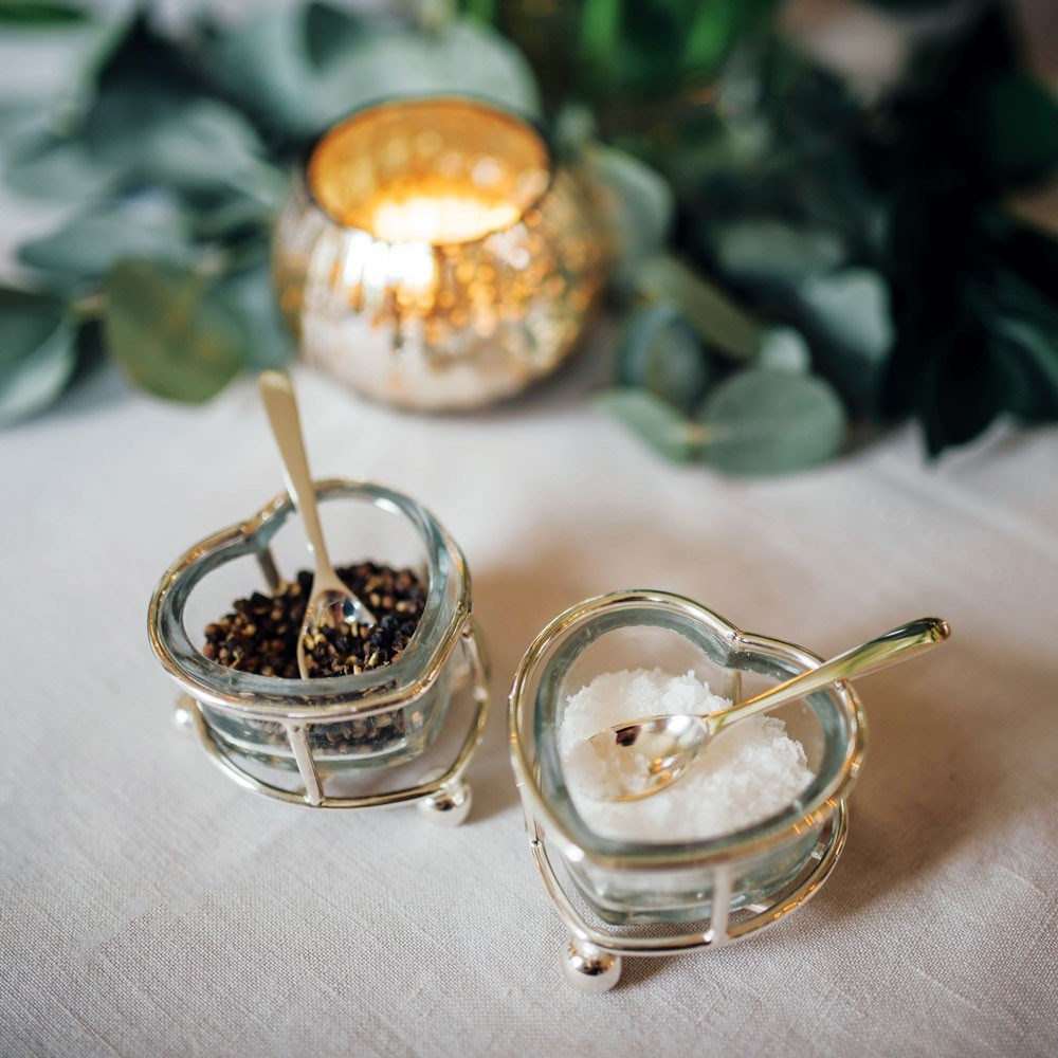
[request] What's the actual width across the lit candle? Tell me briefly.
[reply] The lit candle has a width of 81 mm.
[request] Checking: how far is the small silver spoon at (696, 731) from my camera right now? Tell me briefly.
[reply] The z-distance from the camera to the small silver spoon at (696, 731) is 287 mm.
[request] Please determine how far apart the small silver spoon at (696, 731) and the lit candle at (436, 254) are. Tell me briefly.
[reply] The small silver spoon at (696, 731) and the lit candle at (436, 254) are 142 mm apart.
